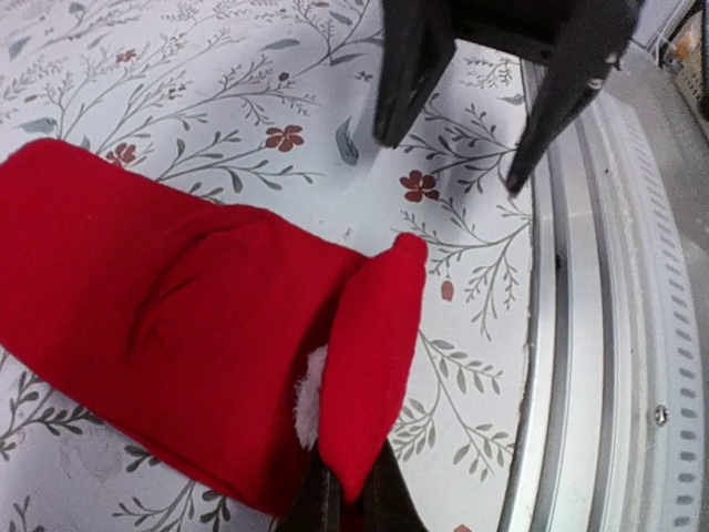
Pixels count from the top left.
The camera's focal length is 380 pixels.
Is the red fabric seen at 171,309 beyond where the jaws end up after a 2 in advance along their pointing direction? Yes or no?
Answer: No.
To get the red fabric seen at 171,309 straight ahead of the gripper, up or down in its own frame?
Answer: Move the gripper up.
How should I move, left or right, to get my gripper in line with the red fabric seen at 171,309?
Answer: Left for the red fabric seen at 171,309.
